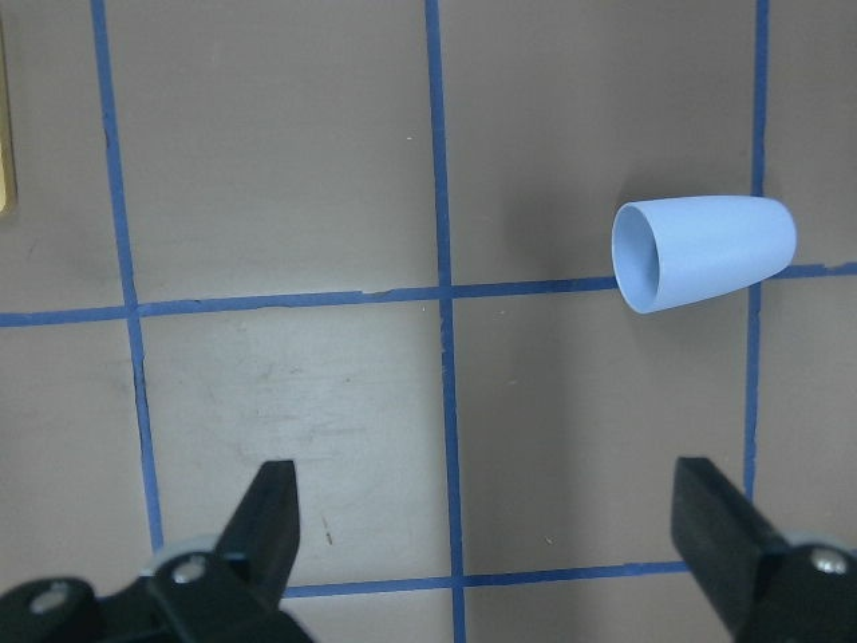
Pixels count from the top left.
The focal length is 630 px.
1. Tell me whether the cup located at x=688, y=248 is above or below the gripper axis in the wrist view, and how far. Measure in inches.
1.2 in up
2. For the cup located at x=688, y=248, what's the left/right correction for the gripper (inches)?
5.8 in right
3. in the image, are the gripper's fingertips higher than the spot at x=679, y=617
yes
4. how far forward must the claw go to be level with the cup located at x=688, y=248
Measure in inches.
approx. 10.7 in
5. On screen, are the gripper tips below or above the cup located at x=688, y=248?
below
